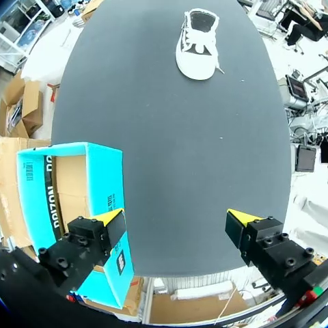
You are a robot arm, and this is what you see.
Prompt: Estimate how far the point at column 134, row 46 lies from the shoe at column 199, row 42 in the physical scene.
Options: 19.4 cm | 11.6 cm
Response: 19.4 cm

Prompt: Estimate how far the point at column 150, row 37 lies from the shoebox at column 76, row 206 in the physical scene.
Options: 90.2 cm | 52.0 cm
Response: 52.0 cm

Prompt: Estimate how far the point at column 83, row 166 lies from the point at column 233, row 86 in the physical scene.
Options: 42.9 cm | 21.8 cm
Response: 42.9 cm

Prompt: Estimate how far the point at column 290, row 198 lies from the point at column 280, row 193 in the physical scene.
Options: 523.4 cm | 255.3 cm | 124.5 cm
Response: 124.5 cm

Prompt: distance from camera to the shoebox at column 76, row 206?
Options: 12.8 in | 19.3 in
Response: 12.8 in

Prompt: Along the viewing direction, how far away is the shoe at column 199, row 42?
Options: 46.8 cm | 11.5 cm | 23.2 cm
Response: 23.2 cm

